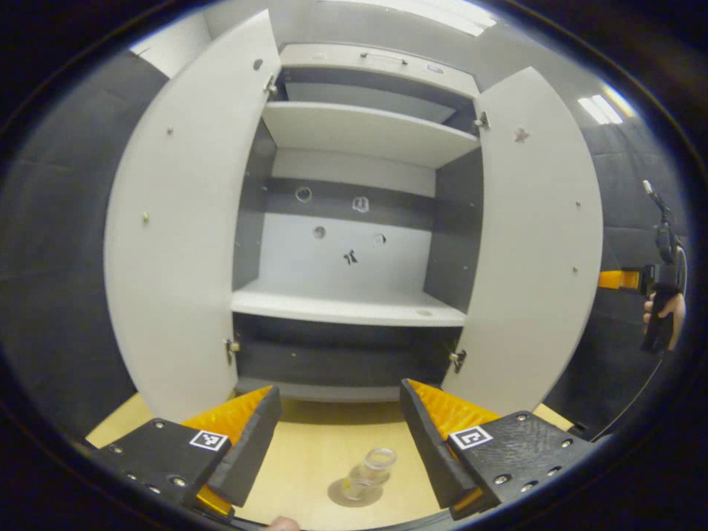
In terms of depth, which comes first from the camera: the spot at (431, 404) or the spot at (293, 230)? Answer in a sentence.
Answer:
Looking at the spot at (431, 404) and the spot at (293, 230), the camera sits closer to the spot at (431, 404).
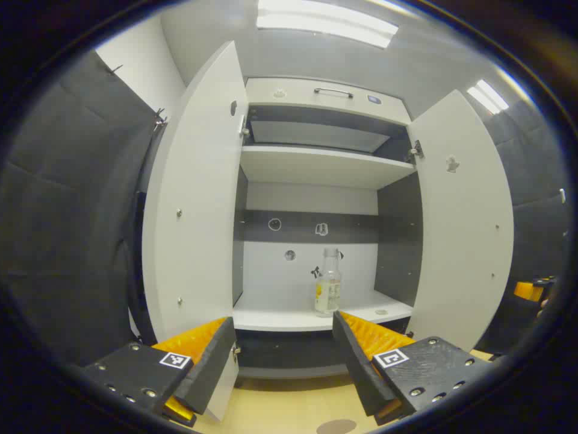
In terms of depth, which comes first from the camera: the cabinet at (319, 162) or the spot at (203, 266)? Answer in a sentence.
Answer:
Looking at the cabinet at (319, 162) and the spot at (203, 266), the camera sits closer to the spot at (203, 266).
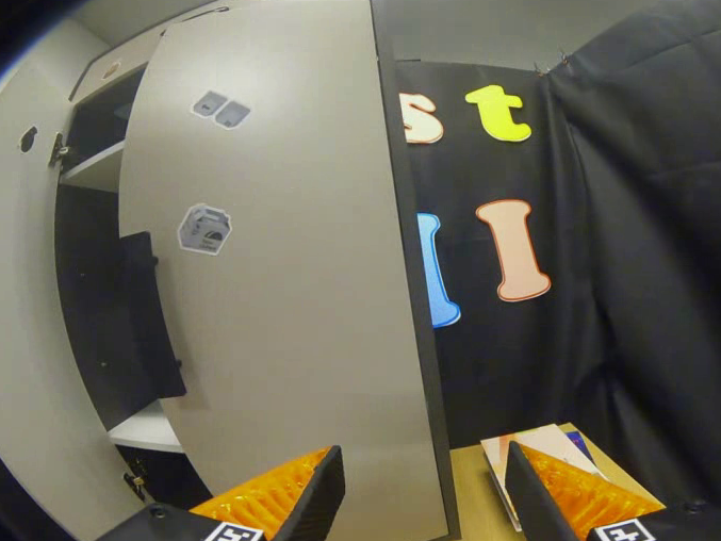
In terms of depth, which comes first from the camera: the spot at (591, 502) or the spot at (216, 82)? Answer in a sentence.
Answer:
Looking at the spot at (591, 502) and the spot at (216, 82), the camera sits closer to the spot at (591, 502).
